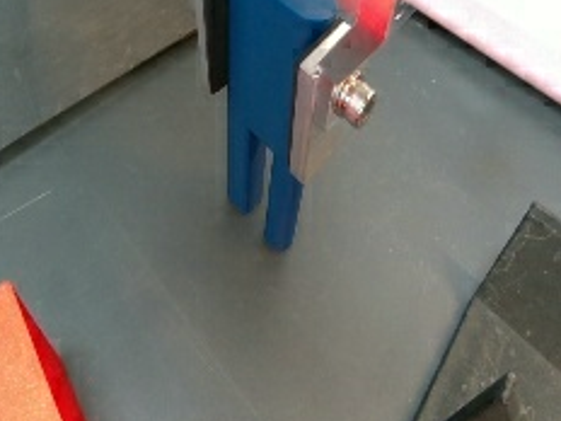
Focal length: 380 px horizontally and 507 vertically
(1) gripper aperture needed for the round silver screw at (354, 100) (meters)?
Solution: 0.01 m
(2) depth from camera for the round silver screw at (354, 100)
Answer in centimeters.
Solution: 11 cm
